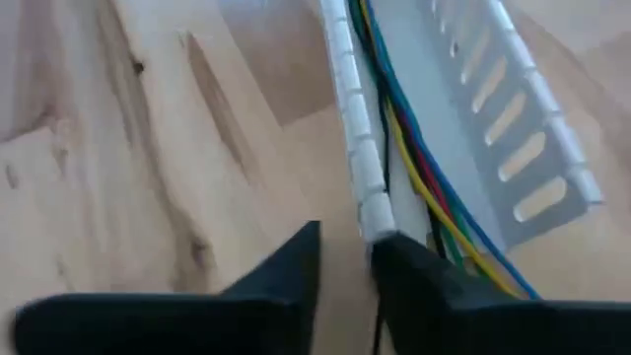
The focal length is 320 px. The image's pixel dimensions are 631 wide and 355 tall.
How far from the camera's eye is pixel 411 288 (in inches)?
2.79

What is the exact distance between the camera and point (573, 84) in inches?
5.23

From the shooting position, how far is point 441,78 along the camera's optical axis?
13.4cm

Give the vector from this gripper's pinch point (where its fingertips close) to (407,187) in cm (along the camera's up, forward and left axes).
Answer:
(1.6, 0.6, -2.2)

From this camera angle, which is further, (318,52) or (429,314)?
(318,52)

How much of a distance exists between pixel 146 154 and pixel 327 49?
0.317ft

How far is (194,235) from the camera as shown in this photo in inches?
4.74

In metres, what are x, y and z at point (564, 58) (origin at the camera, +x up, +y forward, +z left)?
(0.054, 0.139, -0.109)

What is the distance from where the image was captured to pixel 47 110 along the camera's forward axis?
0.508 feet

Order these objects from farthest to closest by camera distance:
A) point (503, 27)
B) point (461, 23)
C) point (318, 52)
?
point (318, 52)
point (461, 23)
point (503, 27)

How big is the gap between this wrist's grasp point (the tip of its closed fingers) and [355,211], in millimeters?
12

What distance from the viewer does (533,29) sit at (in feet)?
0.485

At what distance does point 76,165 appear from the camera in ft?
0.458

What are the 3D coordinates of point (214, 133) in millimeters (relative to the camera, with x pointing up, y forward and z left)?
(20, 140, 45)

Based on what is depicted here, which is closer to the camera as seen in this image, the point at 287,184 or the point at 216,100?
the point at 287,184

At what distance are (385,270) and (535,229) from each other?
0.167ft

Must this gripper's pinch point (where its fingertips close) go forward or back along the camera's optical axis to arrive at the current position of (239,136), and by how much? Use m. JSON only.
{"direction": "forward", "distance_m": 0.028}

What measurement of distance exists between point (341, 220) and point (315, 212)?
10mm

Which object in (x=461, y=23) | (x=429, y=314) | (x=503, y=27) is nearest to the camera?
(x=429, y=314)

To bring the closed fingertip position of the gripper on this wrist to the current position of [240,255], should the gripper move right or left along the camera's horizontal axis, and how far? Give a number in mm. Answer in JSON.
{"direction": "left", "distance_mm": 38}

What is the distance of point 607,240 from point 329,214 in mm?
94

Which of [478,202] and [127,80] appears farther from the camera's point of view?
[127,80]

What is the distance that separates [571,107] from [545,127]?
0.053 metres

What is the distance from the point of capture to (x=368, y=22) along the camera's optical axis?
0.147 meters

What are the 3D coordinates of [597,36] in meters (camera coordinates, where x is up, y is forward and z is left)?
(0.064, 0.142, -0.126)

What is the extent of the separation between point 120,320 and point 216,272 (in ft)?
0.270

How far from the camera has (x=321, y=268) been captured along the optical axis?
111mm
